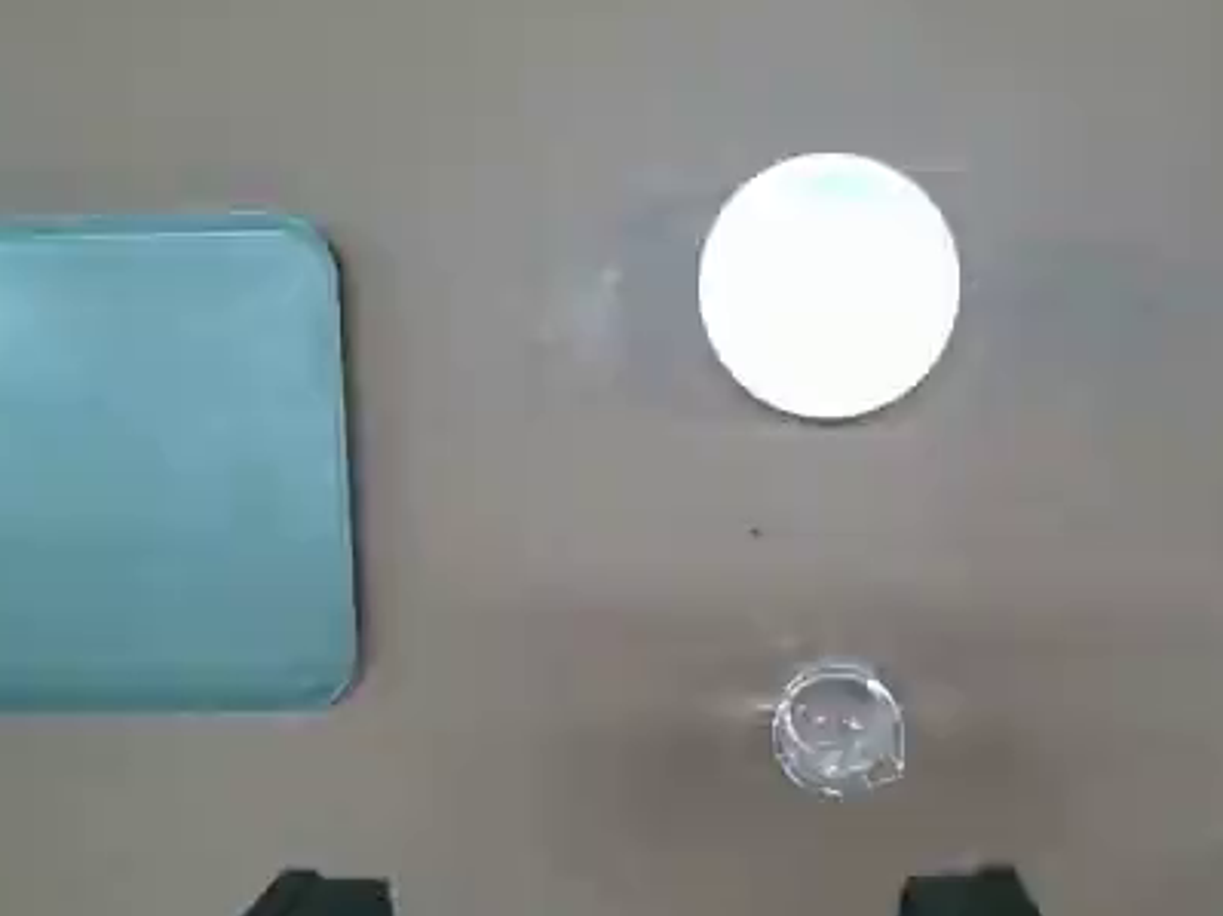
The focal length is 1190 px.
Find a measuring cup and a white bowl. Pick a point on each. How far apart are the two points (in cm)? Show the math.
Measuring cup: pixel (838, 727), depth ≈ 61.5 cm
White bowl: pixel (826, 289), depth ≈ 57.9 cm
Gap across the image ≈ 22.0 cm
Depth gap = 61.5 - 57.9 = 3.6 cm
Straight-line distance = √(gap across the image² + depth gap²) = √(22.0² + 3.6²) = 22.3 cm
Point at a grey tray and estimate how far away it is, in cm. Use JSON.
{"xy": [32, 464], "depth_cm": 60.4}
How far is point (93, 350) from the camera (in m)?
0.596
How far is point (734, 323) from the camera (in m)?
0.558
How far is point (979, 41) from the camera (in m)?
0.574
